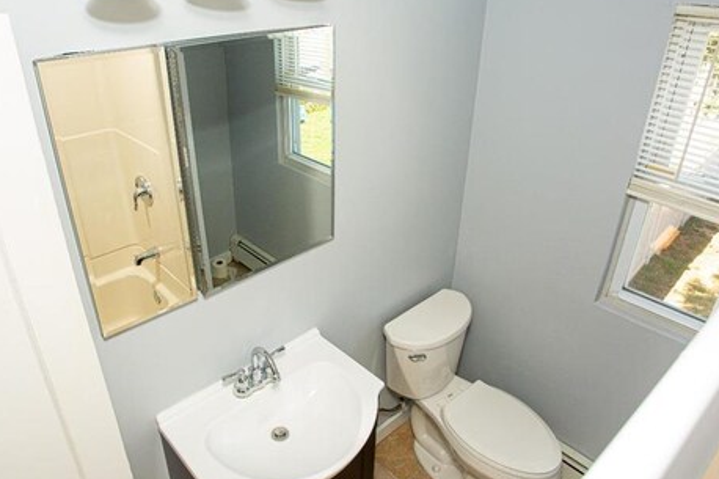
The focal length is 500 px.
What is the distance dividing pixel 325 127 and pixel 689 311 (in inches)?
53.7

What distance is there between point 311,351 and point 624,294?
3.71 feet

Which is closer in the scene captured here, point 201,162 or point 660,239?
point 201,162

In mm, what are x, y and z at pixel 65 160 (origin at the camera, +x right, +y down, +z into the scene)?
(-599, -159, 974)

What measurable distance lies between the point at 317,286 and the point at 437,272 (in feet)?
2.34

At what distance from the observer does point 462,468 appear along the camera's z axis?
82.2 inches

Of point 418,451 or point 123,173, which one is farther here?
point 418,451

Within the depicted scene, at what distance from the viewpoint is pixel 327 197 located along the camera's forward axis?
5.16 feet

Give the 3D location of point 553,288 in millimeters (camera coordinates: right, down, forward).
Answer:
(729, 183, 1992)

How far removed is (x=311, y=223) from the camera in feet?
5.17

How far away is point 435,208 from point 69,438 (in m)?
1.46

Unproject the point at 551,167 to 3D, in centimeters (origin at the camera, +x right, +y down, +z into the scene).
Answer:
(67, -25, 182)

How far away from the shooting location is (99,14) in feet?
3.03

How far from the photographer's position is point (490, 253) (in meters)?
2.14

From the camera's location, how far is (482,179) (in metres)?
2.05

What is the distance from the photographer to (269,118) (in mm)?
1387

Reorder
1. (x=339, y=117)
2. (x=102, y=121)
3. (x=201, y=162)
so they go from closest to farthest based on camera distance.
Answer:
(x=102, y=121) < (x=201, y=162) < (x=339, y=117)

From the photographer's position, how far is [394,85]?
161 centimetres

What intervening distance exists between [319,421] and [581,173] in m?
1.18

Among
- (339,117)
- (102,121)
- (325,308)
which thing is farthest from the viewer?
(325,308)

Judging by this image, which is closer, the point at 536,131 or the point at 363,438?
the point at 363,438

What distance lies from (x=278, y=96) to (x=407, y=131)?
541mm

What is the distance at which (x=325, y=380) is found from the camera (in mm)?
1621
